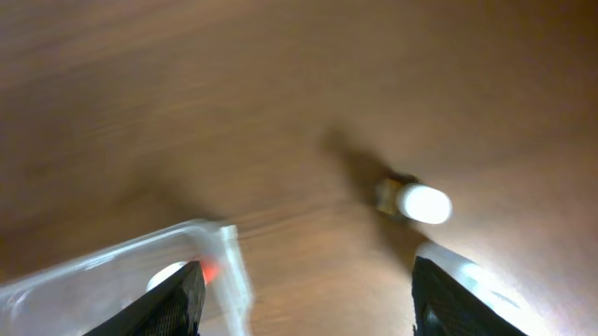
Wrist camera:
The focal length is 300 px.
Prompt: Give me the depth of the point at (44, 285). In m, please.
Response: 0.374 meters from the camera.

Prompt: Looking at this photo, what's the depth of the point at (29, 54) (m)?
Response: Looks like 0.390 meters.

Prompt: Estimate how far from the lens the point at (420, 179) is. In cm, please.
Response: It's about 36.1 centimeters away.

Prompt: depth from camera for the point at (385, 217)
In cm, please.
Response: Approximately 36.1 centimeters.

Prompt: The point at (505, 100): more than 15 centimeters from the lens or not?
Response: yes

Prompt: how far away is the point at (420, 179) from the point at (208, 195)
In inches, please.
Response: Close to 10.1 inches.

